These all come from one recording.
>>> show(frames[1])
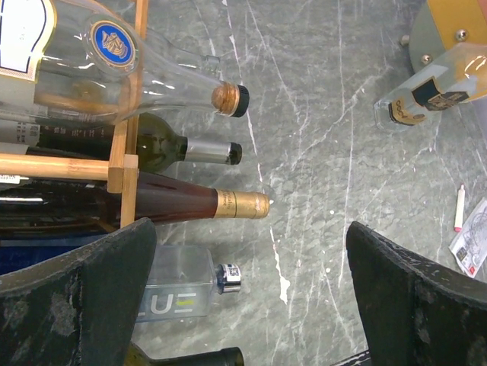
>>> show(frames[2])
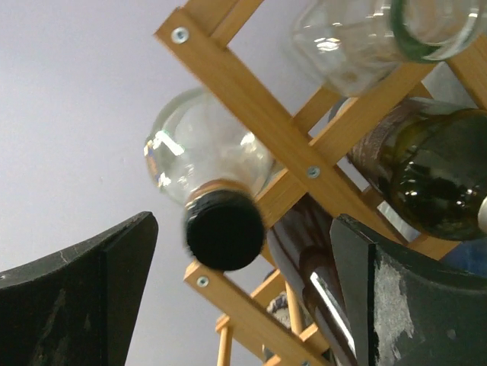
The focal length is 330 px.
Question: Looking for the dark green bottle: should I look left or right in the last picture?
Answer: right

